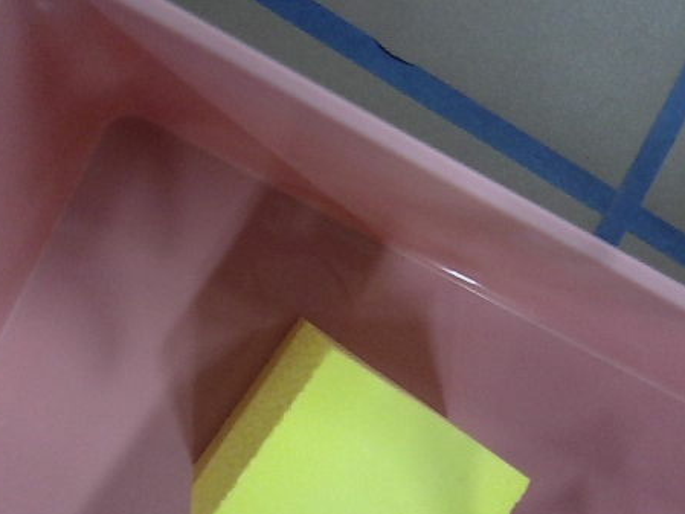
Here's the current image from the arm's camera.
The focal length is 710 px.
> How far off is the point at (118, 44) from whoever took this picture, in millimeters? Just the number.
150
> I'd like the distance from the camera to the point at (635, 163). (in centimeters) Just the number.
25.2
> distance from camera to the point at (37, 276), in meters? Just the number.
0.217
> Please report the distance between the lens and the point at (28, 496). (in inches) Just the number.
8.6
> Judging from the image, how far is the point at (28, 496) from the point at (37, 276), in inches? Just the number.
2.8
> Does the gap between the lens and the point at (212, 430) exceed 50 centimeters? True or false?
false
